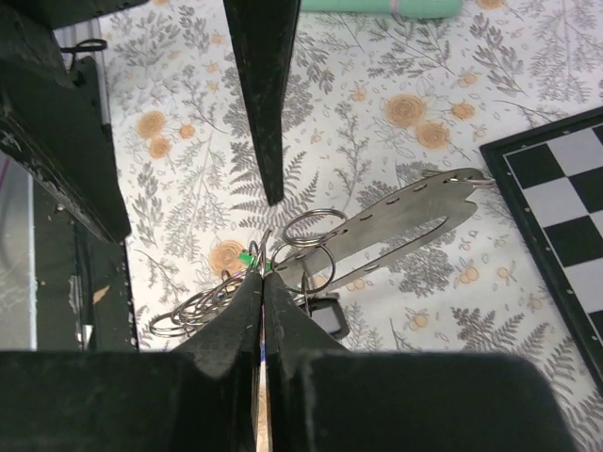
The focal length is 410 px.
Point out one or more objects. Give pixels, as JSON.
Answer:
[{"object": "small black tag", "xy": [326, 317]}, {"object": "flat slotted metal strip", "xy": [403, 210]}, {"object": "silvery ring", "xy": [314, 227]}]

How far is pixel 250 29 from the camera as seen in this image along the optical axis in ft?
0.321

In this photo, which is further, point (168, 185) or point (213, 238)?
point (168, 185)

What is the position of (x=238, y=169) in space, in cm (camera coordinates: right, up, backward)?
(-7.0, 6.2, -45.0)

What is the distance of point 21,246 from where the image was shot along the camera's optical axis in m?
0.477

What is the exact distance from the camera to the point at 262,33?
0.099 meters

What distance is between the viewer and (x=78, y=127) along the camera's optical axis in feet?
0.431

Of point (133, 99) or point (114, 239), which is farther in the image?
point (133, 99)

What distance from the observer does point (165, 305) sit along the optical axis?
1.354ft

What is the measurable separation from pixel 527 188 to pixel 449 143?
84 mm

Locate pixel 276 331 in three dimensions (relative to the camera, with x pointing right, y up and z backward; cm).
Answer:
(-0.6, -2.3, -8.9)

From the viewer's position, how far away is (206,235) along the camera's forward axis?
430 millimetres

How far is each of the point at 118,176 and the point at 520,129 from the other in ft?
1.442

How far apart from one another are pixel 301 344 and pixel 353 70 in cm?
43.3

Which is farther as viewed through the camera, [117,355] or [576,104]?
[576,104]

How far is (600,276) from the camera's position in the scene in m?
0.326

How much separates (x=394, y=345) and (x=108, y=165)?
0.285 metres

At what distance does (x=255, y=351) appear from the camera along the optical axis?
76 millimetres
